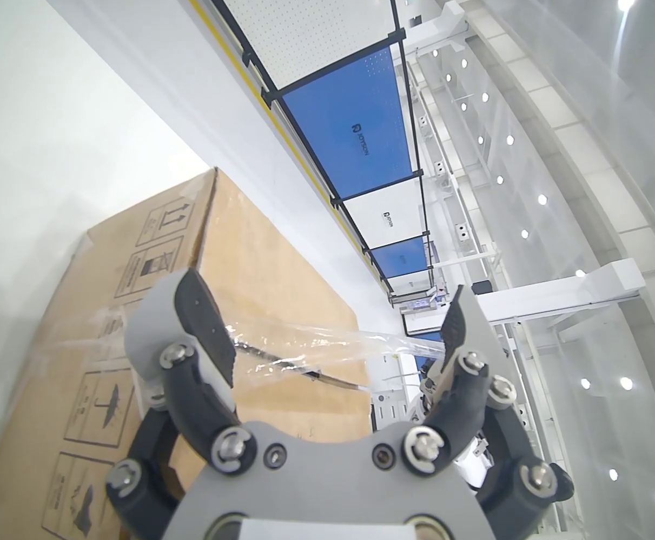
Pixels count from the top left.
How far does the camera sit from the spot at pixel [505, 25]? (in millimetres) About 6502 mm.
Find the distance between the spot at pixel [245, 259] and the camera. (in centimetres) About 18 cm.
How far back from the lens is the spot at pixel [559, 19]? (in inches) About 197 in.
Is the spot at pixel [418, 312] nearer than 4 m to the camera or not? No.
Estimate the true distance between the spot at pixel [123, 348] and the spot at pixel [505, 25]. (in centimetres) About 1060 cm.
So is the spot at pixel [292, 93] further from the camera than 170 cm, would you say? Yes.
